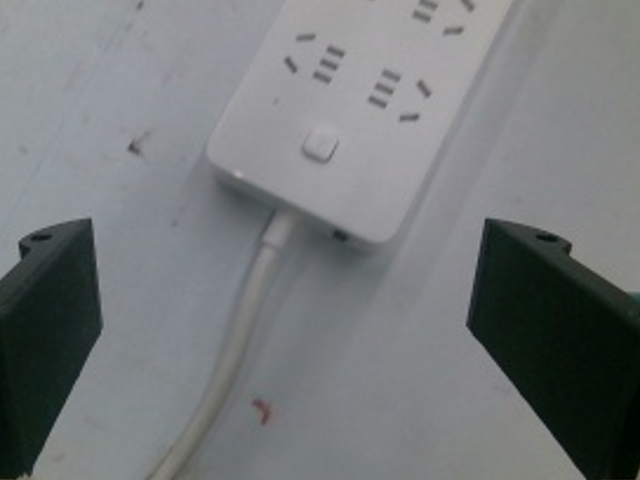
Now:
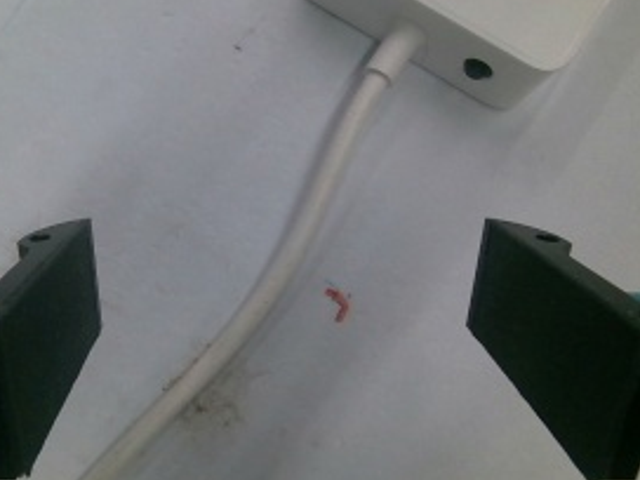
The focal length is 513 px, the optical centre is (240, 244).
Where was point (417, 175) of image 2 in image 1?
[312, 309]
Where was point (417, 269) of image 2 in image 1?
[318, 380]
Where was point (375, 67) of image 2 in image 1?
[268, 240]
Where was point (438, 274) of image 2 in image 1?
[334, 382]
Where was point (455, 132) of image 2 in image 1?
[337, 274]
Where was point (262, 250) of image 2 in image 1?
[204, 375]
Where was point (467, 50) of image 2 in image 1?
[328, 227]
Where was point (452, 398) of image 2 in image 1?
[352, 476]
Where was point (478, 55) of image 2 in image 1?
[337, 230]
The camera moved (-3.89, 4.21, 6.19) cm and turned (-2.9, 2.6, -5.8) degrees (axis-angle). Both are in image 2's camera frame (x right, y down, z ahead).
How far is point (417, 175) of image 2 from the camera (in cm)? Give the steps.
Match in image 1: (312, 309)
Lens distortion: small
With the camera's turn undone = (312, 309) rotated by (2.9, -2.6, 5.8) degrees = (283, 288)
Parallax in x = 283 − 417 = -134 px
Pixels from centre = 283 − 240 = 43 px
Depth = (focal length × move right − pixels from centre × move ahead) ÷ parallax = (513 × (-3.89) − 43 × 6.19) ÷ (-134) = (-1995.57 − 266.17) ÷ (-134) = -2261.74 ÷ (-134) = 16.9 cm
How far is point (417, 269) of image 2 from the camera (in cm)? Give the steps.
Match in image 1: (318, 380)
Lens distortion: small
With the camera's turn undone = (318, 380) rotated by (2.9, -2.6, 5.8) degrees = (281, 358)
Parallax in x = 281 − 417 = -136 px
Pixels from centre = 281 − 240 = 41 px
Depth = (focal length × move right − pixels from centre × move ahead) ÷ parallax = (513 × (-3.89) − 41 × 6.19) ÷ (-136) = (-1995.57 − 253.79) ÷ (-136) = -2249.36 ÷ (-136) = 16.5 cm
